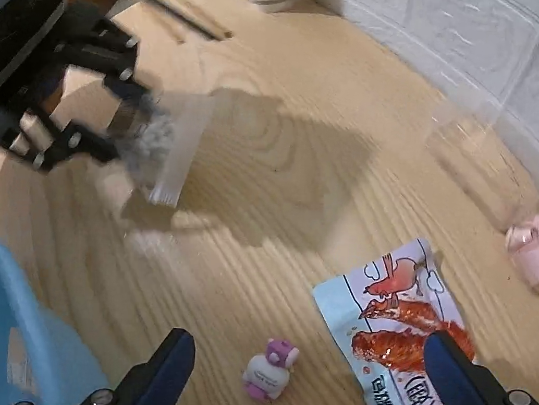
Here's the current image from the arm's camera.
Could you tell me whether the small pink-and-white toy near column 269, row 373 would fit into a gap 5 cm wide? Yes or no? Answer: yes
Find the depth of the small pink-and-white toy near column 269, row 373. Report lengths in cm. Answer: 14.3 cm
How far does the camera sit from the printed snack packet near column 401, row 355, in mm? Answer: 140 mm
